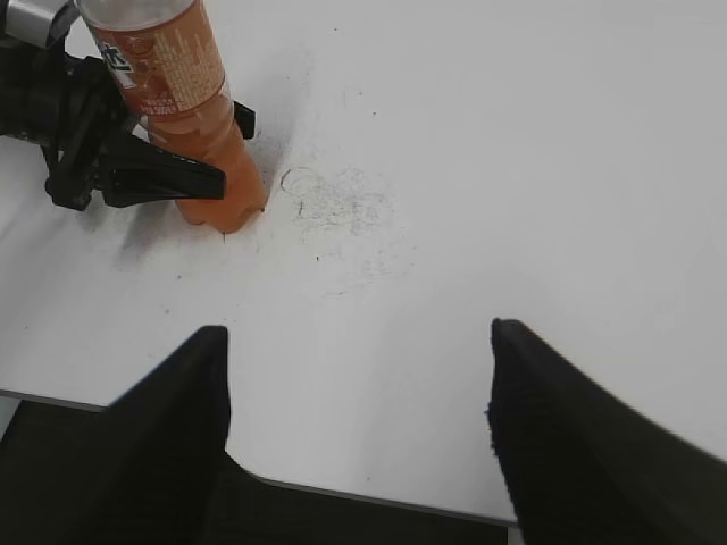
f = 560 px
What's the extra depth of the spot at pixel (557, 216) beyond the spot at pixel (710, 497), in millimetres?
336 millimetres

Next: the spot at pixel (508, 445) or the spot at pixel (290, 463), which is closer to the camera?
The spot at pixel (508, 445)

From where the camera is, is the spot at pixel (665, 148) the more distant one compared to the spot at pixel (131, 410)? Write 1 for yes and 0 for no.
1

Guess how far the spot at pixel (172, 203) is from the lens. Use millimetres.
421 millimetres

